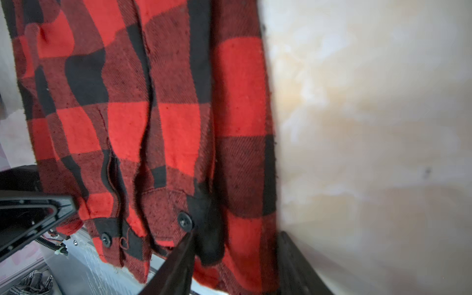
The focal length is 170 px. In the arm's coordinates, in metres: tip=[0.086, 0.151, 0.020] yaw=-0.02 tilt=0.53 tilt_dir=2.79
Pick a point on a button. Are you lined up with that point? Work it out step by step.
Button: pixel (184, 219)
Spot straight below the gripper: (232, 242)
Gap right in the picture: about -0.025 m
Gap up in the picture: about 0.012 m
Picture right, in the arm's axes = (cos(yaw), sin(yaw)) = (cos(-0.02), sin(-0.02)) = (1.000, -0.020)
Picture up, in the arm's axes = (-sin(yaw), cos(yaw)) = (0.020, 1.000)
Move = gap right * picture right + gap up * picture up = -0.025 * (1.000, -0.020) + 0.012 * (0.020, 1.000) = (-0.025, 0.013) m
Target = tip + move = (0.086, 0.151) + (-0.025, 0.013) = (0.061, 0.164) m
Distance to move = sqrt((-0.025)^2 + 0.013^2) = 0.028 m
Lined up (within 0.02 m)? 0.028 >= 0.02, so no
